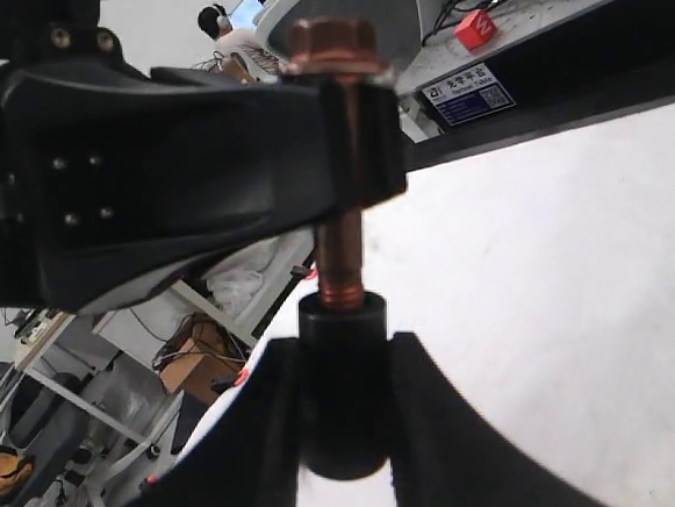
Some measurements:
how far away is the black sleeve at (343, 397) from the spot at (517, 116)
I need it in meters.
About 0.594m.
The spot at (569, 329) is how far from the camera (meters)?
Somewhere near 0.384m.
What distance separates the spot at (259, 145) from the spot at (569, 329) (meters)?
Estimated: 0.334m.
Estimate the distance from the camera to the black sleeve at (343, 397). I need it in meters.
The camera is 0.108m from the black sleeve at (343, 397).
